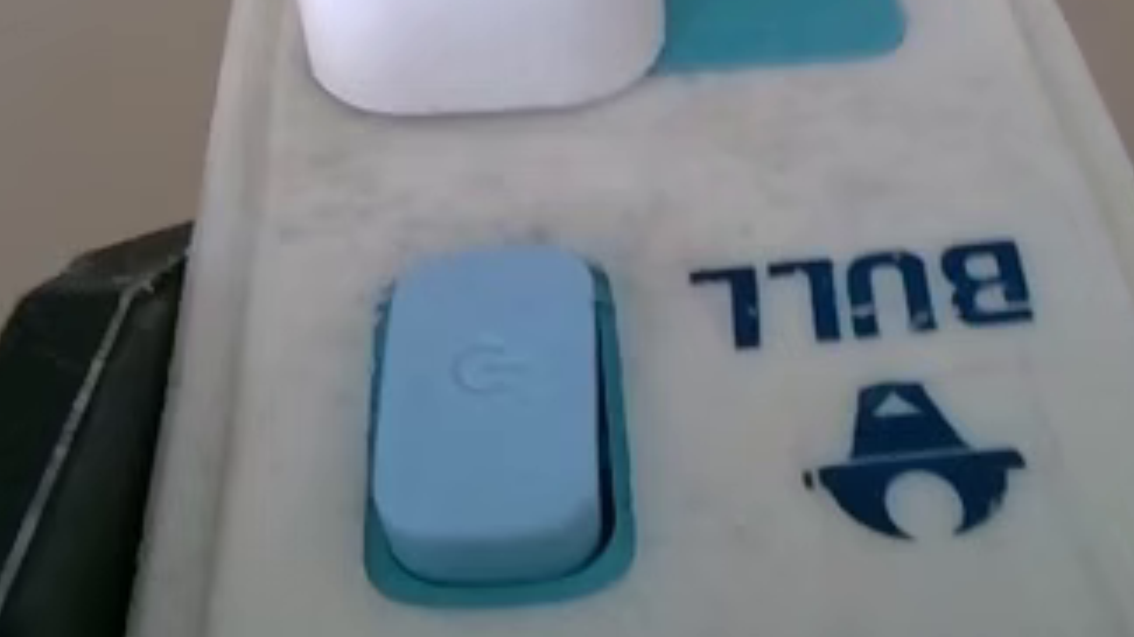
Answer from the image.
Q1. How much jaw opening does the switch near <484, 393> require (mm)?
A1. 11 mm

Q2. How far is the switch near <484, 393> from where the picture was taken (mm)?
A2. 70 mm

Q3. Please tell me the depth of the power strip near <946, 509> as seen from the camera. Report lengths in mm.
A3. 68 mm

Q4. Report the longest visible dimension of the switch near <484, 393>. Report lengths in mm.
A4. 17 mm

